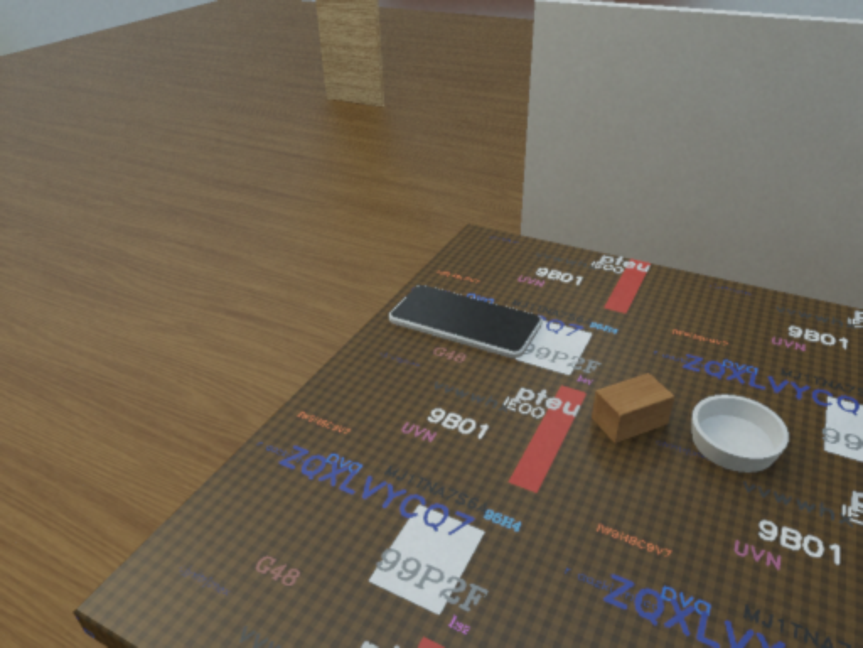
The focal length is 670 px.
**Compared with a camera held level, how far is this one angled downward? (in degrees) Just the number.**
36

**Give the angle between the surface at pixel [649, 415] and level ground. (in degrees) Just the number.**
90

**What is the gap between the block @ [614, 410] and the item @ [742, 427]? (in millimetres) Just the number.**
17

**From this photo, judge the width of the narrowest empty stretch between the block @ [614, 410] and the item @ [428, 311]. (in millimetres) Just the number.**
98

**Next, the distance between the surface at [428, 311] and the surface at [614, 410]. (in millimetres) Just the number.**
234

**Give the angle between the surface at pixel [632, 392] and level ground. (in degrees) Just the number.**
0

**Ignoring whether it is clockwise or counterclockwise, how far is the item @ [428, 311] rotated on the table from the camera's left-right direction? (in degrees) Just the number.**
27

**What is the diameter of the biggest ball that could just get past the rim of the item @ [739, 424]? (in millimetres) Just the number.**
65

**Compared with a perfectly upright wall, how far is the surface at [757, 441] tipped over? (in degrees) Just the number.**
89

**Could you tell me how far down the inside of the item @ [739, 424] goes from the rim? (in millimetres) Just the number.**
17

